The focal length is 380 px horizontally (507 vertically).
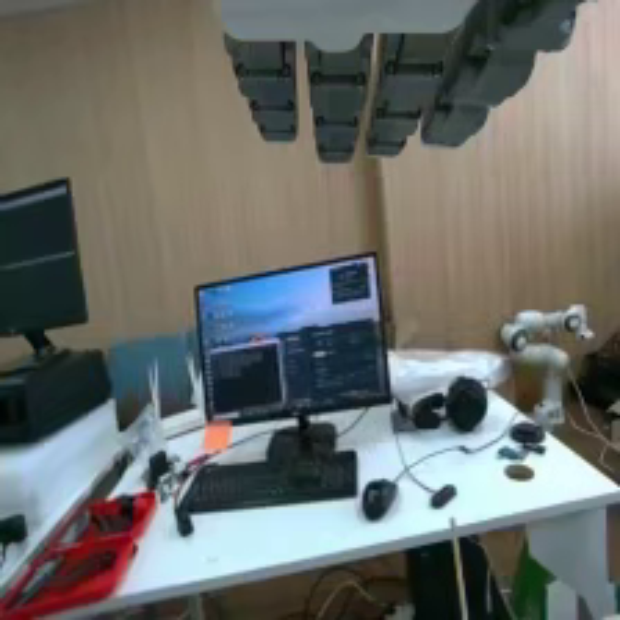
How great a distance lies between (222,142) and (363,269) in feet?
5.99

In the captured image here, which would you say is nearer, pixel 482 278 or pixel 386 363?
pixel 386 363

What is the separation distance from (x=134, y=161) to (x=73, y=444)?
1.85 metres

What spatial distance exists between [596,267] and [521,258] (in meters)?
0.58

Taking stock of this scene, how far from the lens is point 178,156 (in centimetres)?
253.7

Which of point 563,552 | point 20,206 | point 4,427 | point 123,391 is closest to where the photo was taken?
point 563,552

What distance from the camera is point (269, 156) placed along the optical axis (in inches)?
100.58

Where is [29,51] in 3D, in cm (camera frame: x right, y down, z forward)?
(-185.1, -126.1, 244.8)

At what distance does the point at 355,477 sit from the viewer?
2.950ft

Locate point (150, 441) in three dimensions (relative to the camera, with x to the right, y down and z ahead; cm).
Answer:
(-48.5, 29.8, 112.3)

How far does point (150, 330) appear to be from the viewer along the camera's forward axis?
8.687ft

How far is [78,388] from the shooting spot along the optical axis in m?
1.15

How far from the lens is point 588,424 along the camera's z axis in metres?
2.51

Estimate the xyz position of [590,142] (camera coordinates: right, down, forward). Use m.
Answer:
(1.877, -0.849, 2.548)

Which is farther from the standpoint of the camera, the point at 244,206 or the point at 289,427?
the point at 244,206

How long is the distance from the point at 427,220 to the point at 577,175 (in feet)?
3.56

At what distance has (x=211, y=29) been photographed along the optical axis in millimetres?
2461

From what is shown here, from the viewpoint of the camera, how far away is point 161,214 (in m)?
2.57

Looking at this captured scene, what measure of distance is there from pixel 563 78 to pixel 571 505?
252.5 cm

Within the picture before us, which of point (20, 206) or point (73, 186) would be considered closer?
point (20, 206)

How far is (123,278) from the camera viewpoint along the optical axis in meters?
2.60

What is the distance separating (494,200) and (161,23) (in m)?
2.35

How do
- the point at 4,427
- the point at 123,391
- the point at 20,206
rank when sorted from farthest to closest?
the point at 123,391
the point at 20,206
the point at 4,427
